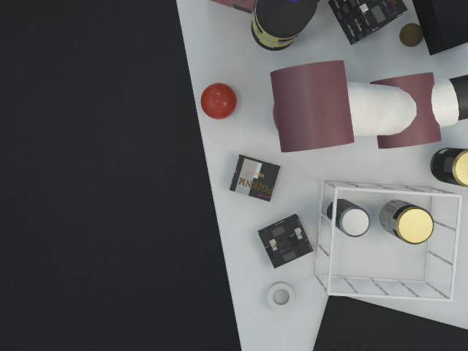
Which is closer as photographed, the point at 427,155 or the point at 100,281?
the point at 427,155

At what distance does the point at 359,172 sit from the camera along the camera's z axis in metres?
1.185

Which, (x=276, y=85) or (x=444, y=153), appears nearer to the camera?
(x=276, y=85)

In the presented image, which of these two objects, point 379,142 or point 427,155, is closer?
point 379,142

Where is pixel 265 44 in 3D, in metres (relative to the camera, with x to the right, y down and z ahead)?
(0.057, -0.234, 1.121)

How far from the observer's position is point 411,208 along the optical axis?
42.15 inches

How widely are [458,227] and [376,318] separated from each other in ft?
0.833

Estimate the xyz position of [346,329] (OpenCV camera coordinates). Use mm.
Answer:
(215, 293, 1192)

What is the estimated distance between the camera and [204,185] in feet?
6.672

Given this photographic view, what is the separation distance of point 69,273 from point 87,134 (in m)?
0.455

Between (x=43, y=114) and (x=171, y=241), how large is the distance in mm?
581

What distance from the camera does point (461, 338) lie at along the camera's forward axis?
3.931 ft

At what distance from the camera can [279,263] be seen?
1164mm

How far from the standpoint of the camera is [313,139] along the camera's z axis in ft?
2.517

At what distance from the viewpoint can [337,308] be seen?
3.901 feet

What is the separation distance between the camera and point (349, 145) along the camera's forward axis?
3.875 feet

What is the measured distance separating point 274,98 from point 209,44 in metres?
0.397

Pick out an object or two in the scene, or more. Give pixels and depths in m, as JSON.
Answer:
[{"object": "box", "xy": [285, 240], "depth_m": 1.162}]
